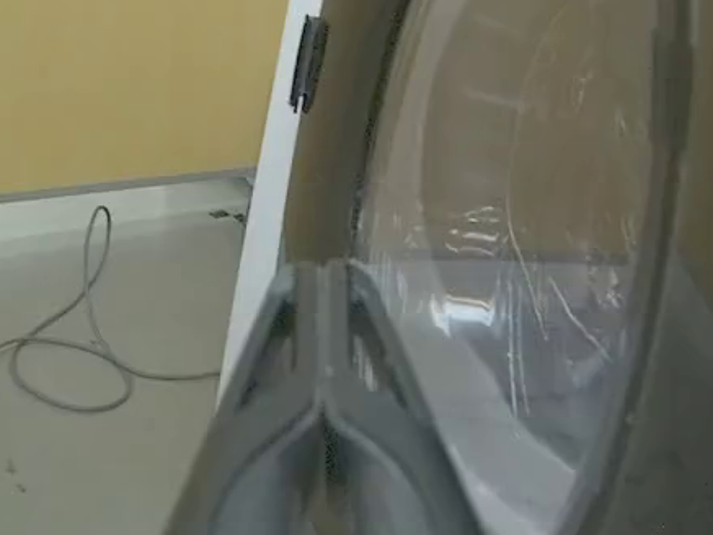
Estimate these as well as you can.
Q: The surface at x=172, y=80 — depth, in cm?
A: About 119.2 centimeters
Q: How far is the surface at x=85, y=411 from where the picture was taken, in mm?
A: About 856 millimeters
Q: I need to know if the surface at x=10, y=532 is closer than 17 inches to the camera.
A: No
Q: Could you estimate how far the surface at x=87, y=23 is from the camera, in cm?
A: About 105.1 centimeters
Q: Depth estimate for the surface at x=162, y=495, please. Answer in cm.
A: About 78.0 centimeters
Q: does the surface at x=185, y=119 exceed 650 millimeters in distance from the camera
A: Yes
